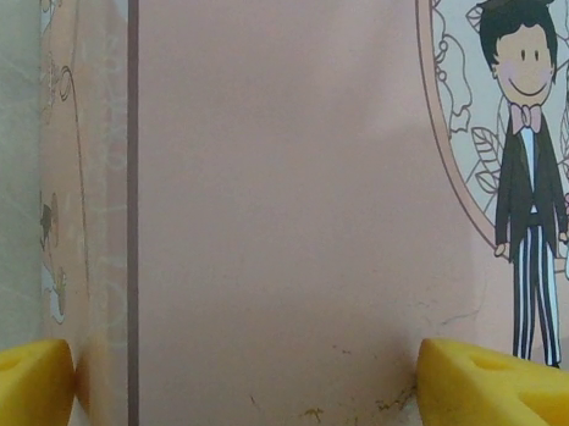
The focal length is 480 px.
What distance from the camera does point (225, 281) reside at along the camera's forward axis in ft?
0.25

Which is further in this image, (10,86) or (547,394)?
(10,86)

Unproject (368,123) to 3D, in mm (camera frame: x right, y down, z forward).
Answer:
(15, -17, 90)

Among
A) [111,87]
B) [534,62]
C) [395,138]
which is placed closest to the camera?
[111,87]

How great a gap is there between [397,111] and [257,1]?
3.5 centimetres

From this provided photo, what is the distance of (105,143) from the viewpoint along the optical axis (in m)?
0.07

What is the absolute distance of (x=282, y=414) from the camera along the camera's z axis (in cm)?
8.4

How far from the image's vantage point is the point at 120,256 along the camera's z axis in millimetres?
66

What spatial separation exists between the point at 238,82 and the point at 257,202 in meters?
0.02

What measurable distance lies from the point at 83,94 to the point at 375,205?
56 millimetres

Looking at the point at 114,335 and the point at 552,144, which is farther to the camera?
the point at 552,144

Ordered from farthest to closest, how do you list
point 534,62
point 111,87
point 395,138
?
point 534,62 → point 395,138 → point 111,87

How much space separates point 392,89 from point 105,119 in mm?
55

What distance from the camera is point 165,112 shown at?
0.07m

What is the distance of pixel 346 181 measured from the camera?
88mm

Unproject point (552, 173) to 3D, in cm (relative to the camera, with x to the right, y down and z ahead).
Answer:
(6.8, -1.0, 12.8)

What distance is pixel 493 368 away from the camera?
0.08 m

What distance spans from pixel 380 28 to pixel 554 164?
0.220 ft

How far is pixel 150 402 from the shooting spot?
6.9 cm

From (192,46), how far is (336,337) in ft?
0.18

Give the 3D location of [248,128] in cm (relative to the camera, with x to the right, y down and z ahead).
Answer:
(-0.6, -1.4, 7.6)

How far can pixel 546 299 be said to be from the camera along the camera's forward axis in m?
0.13

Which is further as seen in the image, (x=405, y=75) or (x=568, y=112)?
(x=568, y=112)
